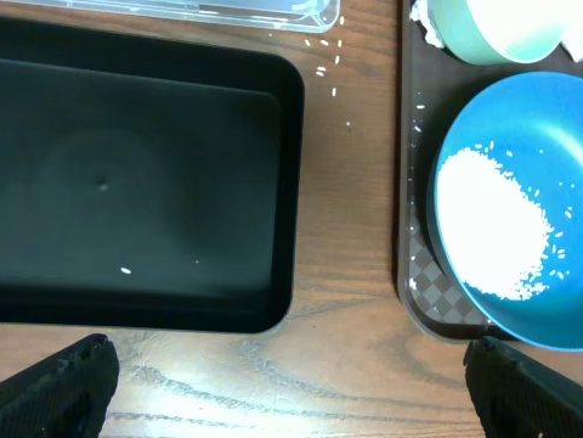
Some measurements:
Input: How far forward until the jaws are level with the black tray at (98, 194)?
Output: 0.180 meters.
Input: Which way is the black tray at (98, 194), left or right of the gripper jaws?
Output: Left.
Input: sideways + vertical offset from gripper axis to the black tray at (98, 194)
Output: Left by 0.133 meters / down by 0.031 meters.
